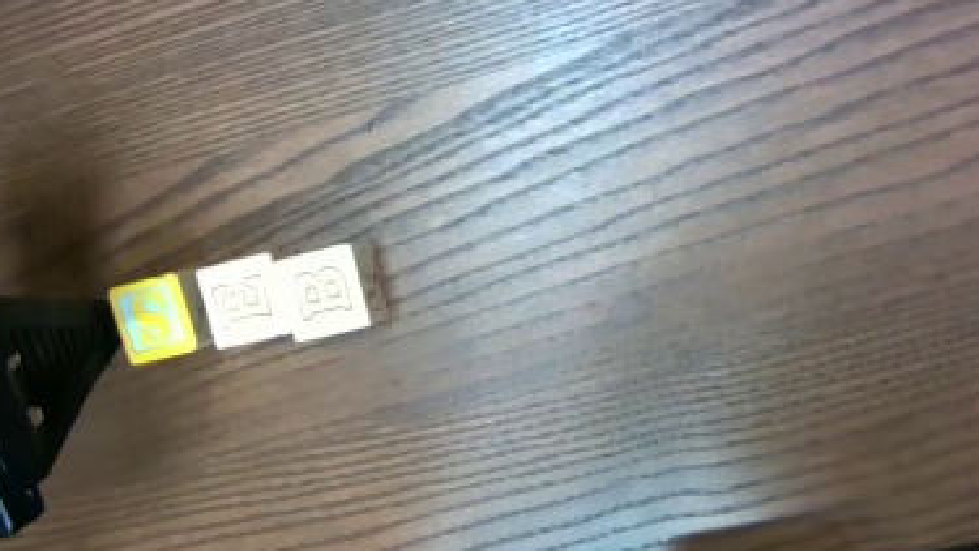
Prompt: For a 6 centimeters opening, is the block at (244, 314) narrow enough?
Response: yes

